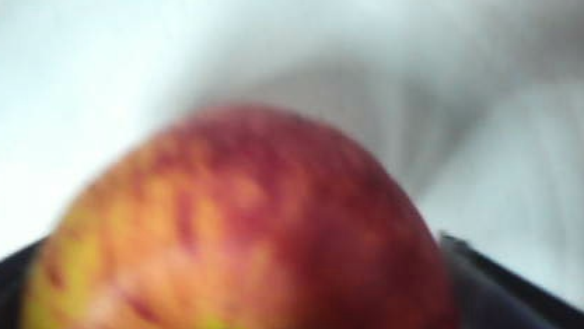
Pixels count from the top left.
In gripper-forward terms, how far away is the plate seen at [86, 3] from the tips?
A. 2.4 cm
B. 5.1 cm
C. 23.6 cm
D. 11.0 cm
A
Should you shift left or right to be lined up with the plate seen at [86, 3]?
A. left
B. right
A
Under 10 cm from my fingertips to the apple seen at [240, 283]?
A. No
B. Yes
B
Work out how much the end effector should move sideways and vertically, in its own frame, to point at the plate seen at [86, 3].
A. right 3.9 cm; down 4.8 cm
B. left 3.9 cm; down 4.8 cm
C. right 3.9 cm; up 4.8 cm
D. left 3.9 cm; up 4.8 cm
D
